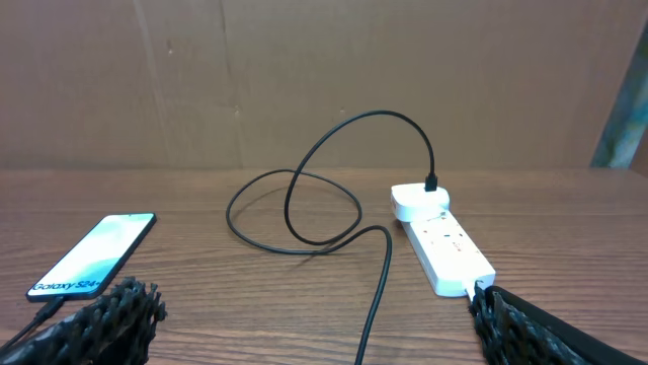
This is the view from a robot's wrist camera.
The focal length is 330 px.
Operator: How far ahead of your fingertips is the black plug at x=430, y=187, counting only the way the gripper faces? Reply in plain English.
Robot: To be level with the black plug at x=430, y=187, the gripper must still advance 0.300 meters.
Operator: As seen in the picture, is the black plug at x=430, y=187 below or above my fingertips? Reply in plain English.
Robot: In the picture, the black plug at x=430, y=187 is above the fingertips.
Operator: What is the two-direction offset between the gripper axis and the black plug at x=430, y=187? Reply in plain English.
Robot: To line the gripper up with the black plug at x=430, y=187 in its own frame, it should move 0.135 meters to the right and 0.106 meters down.
